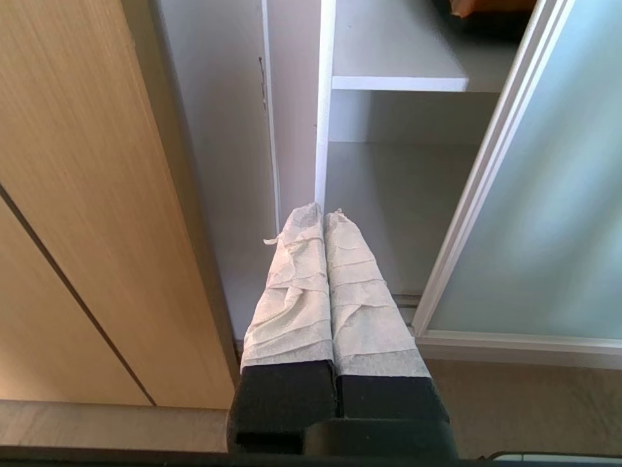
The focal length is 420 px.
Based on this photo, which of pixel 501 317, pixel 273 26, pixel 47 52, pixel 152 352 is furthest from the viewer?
pixel 501 317

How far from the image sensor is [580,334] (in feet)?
2.754

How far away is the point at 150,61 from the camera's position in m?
0.251

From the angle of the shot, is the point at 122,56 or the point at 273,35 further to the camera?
the point at 273,35

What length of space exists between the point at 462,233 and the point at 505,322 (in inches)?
12.09

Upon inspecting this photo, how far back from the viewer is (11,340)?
0.452m

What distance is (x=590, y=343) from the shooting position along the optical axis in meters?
0.854

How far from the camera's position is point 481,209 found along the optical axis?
0.559 meters

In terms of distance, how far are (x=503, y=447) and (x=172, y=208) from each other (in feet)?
2.483

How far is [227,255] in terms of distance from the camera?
576 mm

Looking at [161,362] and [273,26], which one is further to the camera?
[161,362]

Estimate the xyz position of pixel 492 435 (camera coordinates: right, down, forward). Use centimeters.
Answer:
(33.0, 37.0, 78.2)

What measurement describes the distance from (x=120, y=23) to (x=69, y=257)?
218 millimetres

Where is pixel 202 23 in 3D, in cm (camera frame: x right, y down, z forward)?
(-8.5, -16.4, 32.3)

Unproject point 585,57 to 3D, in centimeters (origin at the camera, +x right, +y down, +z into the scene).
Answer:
(25.6, -16.5, 41.2)

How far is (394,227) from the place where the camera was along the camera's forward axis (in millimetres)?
953

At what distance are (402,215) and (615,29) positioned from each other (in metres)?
0.596

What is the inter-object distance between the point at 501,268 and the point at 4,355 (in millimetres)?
695

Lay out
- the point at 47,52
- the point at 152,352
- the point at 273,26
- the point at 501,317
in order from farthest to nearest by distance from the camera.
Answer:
the point at 501,317 → the point at 152,352 → the point at 273,26 → the point at 47,52

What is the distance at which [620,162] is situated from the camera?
20.02 inches

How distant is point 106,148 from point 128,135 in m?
0.020

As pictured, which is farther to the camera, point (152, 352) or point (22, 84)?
point (152, 352)

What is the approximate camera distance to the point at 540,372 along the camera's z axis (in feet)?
2.859
